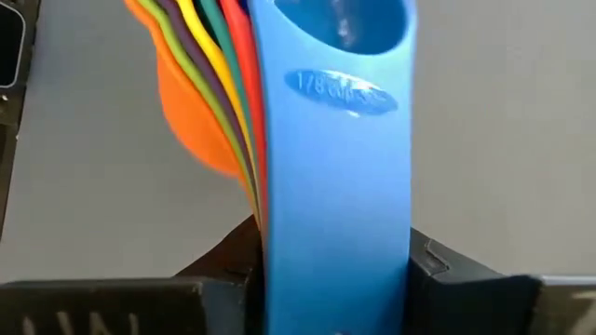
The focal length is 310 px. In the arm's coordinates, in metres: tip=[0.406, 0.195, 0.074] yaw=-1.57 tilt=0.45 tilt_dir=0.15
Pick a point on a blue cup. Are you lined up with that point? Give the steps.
Blue cup: pixel (337, 140)
Where the gripper would land: (325, 220)
Error right in the image: about 0.001 m
Error up in the image: about 0.020 m
Image right, in the arm's axes = (cos(yaw), sin(yaw)) = (cos(-1.57), sin(-1.57)) = (0.001, -1.000)
Image up, in the arm's axes = (-sin(yaw), cos(yaw)) = (1.000, 0.001)
Move = error right * image right + error up * image up = 0.001 * (0.001, -1.000) + 0.020 * (1.000, 0.001) = (0.020, -0.001) m
New position = tip + move = (0.406, 0.195) + (0.020, -0.001) = (0.426, 0.194) m
Distance to move = sqrt(0.020^2 + (-0.001)^2) = 0.02002 m
Lined up (within 0.02 m)? 0.02002 >= 0.02, so no
